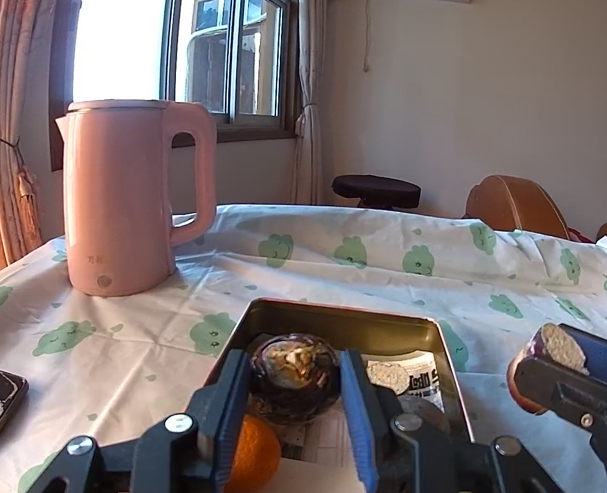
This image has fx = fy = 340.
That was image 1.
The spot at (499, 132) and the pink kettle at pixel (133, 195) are 8.4 ft apart.
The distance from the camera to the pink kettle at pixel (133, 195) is 1.1 ft.
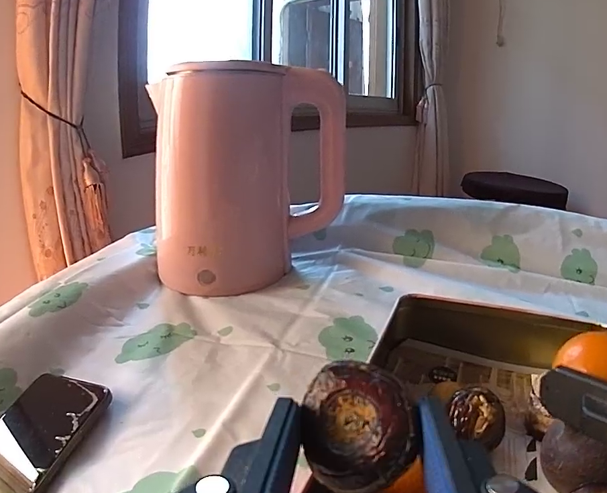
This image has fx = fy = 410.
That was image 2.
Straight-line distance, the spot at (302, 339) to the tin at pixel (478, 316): 0.4 ft.
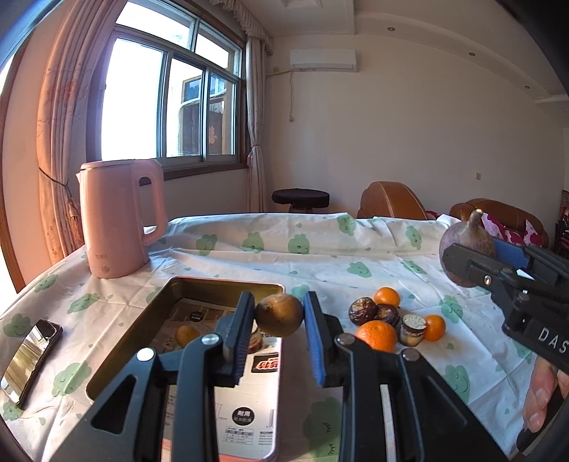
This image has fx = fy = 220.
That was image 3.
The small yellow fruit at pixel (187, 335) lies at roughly 0.6 ft from the camera.
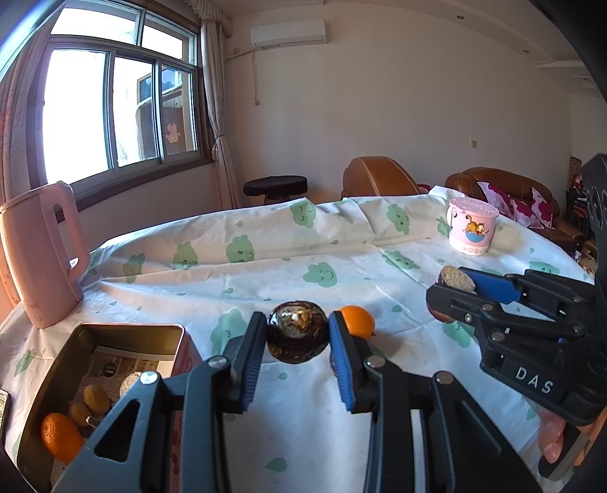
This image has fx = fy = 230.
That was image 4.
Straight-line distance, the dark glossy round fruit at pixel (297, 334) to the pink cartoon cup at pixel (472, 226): 1.2 ft.
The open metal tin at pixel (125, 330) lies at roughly 0.6 ft from the camera.
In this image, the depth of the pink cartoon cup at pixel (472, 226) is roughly 1.0 ft.
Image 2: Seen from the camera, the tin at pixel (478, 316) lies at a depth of 0.8 ft.
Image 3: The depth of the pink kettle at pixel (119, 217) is 1.0 ft.
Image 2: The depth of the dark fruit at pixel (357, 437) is 0.3 ft.
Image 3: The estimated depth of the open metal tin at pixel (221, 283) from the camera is 0.9 ft.
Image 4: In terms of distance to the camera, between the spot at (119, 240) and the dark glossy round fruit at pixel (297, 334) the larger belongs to the spot at (119, 240).
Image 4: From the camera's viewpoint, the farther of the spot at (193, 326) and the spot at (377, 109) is the spot at (377, 109).
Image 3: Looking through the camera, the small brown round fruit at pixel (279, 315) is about 0.4 ft away.
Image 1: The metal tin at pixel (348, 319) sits 0.8 ft from the camera.
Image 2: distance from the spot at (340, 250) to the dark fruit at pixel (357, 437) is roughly 1.1 ft
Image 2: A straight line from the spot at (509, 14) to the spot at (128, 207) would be 7.9 ft long.
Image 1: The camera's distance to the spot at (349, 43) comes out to 7.5 ft.
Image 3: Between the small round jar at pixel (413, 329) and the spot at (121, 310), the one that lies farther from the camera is the spot at (121, 310).
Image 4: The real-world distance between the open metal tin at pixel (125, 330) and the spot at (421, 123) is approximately 9.0 ft.
